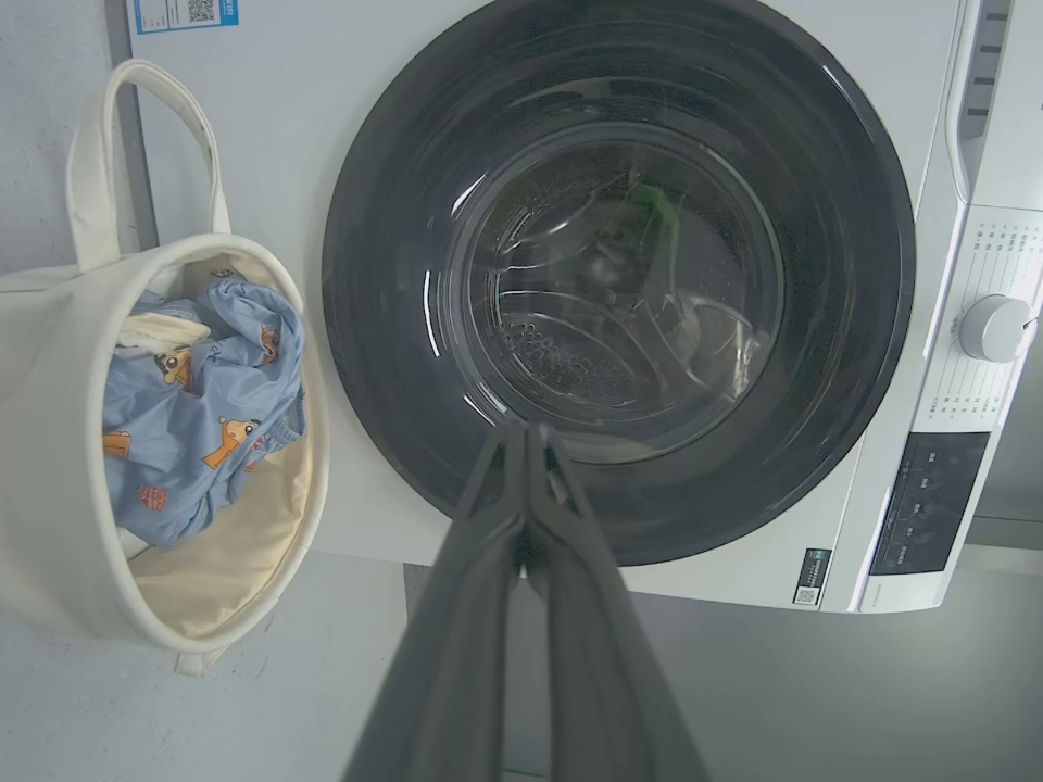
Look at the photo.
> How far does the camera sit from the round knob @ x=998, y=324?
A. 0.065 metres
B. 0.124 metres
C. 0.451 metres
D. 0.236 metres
C. 0.451 metres
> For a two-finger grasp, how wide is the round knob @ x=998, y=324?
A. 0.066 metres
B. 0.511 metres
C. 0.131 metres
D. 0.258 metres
A. 0.066 metres
